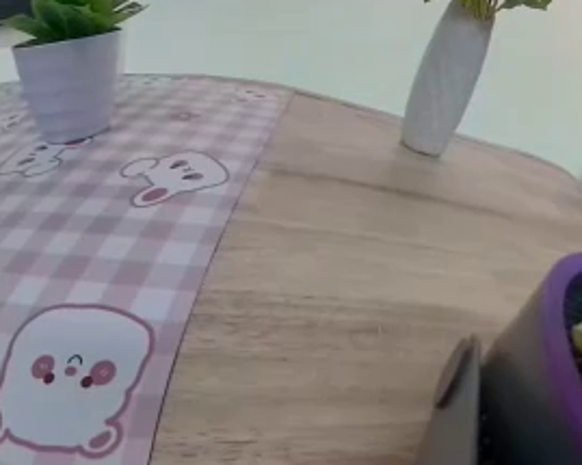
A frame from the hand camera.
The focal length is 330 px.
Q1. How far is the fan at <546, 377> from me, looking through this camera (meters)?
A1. roughly 0.057 m

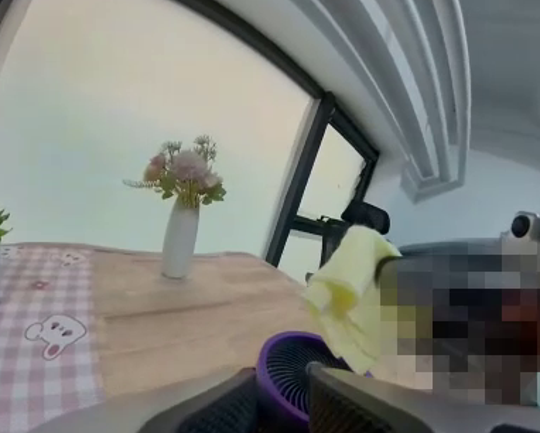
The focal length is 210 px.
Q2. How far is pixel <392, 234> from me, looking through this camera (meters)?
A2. roughly 2.346 m

